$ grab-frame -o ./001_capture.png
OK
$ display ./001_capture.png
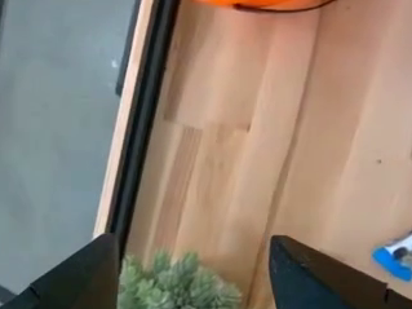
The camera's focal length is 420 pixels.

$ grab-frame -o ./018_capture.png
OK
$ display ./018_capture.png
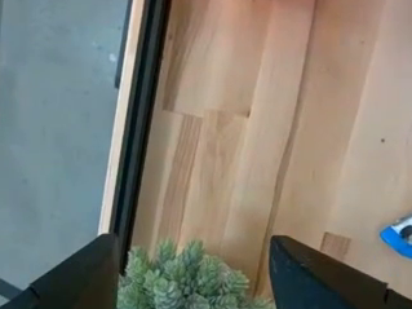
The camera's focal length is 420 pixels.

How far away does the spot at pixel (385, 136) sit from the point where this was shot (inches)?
Roughly 14.2 inches.
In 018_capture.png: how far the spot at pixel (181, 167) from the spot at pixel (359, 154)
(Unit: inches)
They're about 6.3 inches apart.
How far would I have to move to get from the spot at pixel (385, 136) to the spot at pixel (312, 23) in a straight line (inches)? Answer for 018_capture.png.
That's roughly 4.4 inches.
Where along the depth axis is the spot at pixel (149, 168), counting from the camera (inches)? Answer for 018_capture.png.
Estimated at 16.9 inches.
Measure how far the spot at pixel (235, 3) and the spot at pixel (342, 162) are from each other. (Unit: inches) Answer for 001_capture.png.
That's roughly 7.1 inches.
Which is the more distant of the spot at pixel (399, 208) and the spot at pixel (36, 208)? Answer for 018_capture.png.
The spot at pixel (36, 208).
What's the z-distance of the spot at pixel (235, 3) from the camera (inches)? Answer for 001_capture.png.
The camera is 10.1 inches from the spot at pixel (235, 3).
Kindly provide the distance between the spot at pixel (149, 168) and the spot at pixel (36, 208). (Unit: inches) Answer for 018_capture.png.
About 48.8 inches, straight-line.
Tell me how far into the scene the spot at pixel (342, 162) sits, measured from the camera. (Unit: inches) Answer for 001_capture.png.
The camera is 14.7 inches from the spot at pixel (342, 162).
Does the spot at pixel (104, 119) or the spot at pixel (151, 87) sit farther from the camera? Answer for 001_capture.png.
The spot at pixel (104, 119) is further.
